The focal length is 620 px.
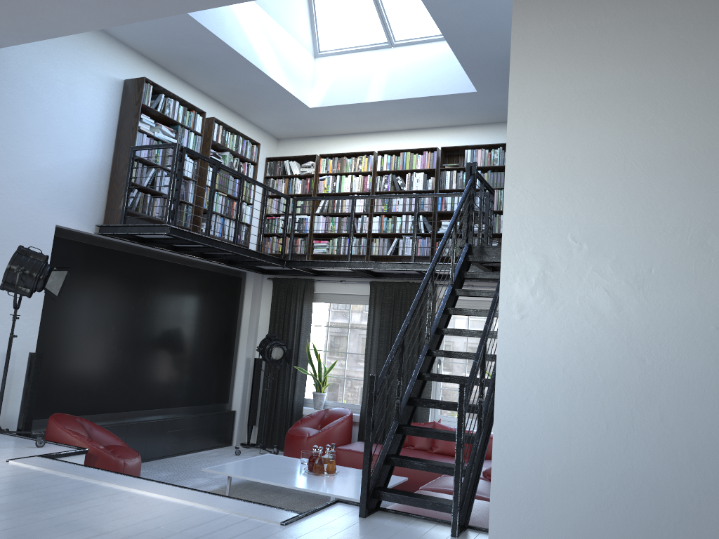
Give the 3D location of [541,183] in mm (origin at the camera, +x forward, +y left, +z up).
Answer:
(3143, -917, 309)

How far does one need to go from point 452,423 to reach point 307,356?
2.09 m

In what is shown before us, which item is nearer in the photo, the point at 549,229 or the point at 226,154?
the point at 549,229

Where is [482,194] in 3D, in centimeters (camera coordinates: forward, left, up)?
(651, -129, 52)

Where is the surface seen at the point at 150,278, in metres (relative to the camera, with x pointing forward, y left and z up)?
(7.29, 2.45, -0.39)

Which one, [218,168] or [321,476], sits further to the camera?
[218,168]

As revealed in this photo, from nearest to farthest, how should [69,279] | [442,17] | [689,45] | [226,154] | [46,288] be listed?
[689,45] < [46,288] < [442,17] < [69,279] < [226,154]

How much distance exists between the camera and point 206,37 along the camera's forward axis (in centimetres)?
644

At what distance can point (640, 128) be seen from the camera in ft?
9.82

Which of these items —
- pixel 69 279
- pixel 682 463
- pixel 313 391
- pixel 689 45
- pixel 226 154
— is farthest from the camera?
pixel 313 391

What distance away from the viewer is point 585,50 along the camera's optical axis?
317cm

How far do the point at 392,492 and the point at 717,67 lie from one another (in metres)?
2.90

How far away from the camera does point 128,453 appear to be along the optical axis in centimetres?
549

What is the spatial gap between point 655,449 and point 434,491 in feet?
9.77

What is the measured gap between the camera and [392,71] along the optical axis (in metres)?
7.74

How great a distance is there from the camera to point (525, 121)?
3234 millimetres

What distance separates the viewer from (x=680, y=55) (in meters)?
2.98

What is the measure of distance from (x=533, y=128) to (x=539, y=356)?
1158mm

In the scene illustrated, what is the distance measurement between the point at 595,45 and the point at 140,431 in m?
6.21

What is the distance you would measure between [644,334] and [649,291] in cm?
20

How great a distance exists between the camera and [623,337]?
286 centimetres

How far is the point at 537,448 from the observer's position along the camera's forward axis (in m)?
2.93

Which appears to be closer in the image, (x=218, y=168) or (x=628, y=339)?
(x=628, y=339)
